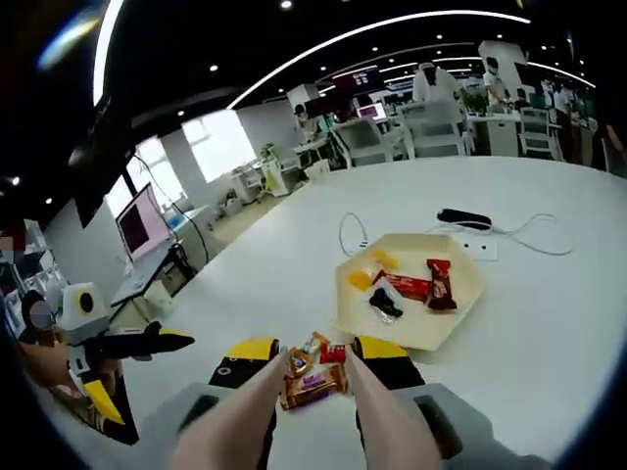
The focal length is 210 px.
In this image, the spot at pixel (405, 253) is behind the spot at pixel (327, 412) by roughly 15.7 centimeters.
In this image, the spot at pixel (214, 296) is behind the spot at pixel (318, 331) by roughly 17.4 centimeters.
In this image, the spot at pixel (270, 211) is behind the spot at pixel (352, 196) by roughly 17.4 centimeters.
